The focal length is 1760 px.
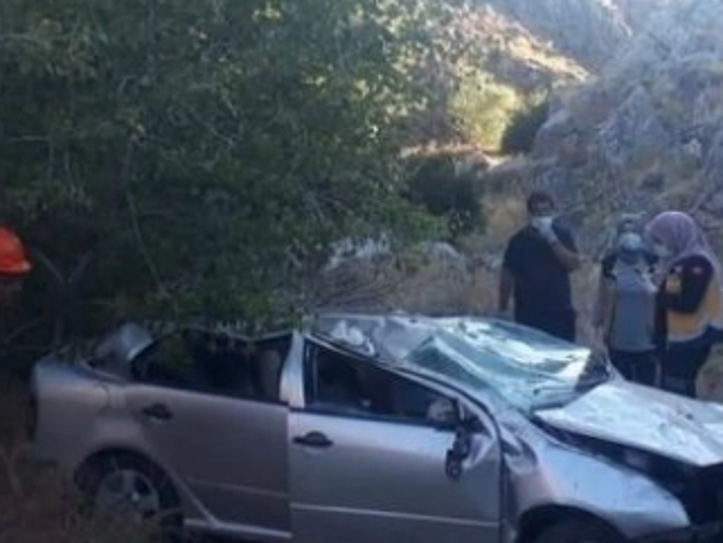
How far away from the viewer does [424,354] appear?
27.7 feet

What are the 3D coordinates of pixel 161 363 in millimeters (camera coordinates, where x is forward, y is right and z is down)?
(8871, -1004, 462)

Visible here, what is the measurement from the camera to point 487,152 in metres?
33.5

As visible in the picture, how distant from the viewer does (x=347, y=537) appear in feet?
27.0

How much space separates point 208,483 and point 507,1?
4356cm

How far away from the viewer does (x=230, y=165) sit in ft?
28.1

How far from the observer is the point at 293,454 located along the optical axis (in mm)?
8315

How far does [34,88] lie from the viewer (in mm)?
8413

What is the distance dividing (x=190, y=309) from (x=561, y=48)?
139 ft

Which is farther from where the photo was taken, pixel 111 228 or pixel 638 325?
pixel 638 325

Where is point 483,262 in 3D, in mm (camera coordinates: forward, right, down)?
(17883, 1240, -92)

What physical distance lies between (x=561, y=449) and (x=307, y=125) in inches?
89.9

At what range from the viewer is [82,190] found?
8477 millimetres

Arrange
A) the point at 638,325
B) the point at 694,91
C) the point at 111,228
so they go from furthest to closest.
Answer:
the point at 694,91, the point at 638,325, the point at 111,228

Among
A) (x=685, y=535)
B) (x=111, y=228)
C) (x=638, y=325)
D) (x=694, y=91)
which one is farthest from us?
(x=694, y=91)

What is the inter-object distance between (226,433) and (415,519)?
108cm

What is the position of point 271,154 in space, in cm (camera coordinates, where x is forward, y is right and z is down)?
(868, -44, -58)

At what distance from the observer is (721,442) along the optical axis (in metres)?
7.98

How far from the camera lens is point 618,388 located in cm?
866

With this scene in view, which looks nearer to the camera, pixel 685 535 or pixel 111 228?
pixel 685 535

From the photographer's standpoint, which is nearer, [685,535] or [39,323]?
[685,535]

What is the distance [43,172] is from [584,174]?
19.0m

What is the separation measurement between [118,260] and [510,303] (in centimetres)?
360
